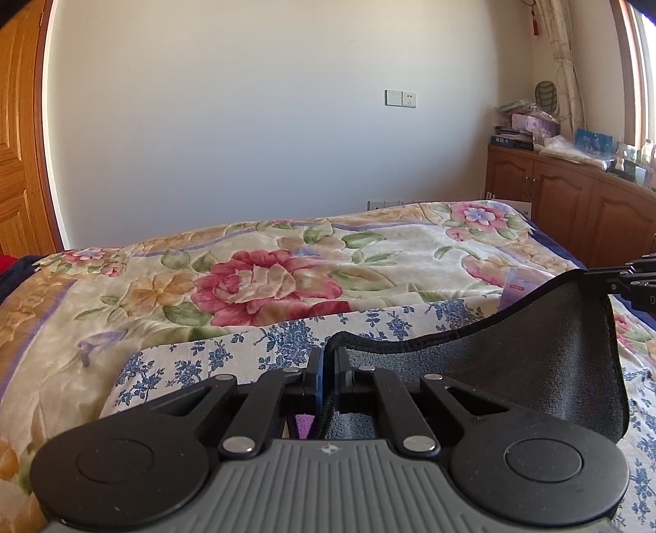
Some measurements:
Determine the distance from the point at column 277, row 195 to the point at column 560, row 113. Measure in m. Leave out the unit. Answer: 1.67
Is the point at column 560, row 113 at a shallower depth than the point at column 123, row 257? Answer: no
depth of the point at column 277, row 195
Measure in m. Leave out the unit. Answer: 1.49
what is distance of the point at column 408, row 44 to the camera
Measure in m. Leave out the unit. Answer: 1.21
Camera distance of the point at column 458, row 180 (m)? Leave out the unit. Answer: 1.63
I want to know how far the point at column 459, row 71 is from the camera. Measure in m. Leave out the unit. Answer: 1.31
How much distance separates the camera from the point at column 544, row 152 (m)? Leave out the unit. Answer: 1.11
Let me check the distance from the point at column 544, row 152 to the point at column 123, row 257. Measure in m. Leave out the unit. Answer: 1.73
